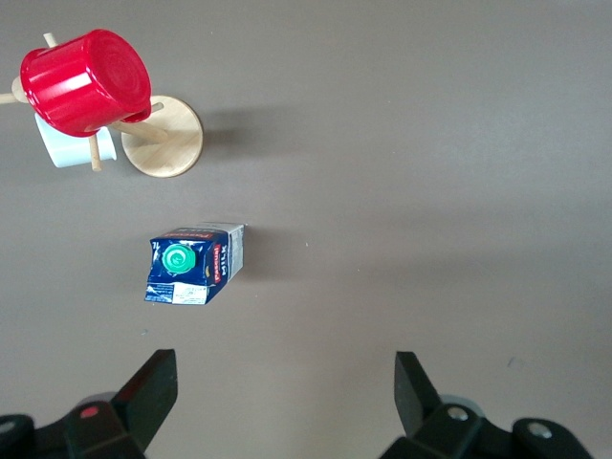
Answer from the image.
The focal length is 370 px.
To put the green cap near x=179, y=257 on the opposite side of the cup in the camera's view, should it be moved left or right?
left

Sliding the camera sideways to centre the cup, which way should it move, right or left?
left

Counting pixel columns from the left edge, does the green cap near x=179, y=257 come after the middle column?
no

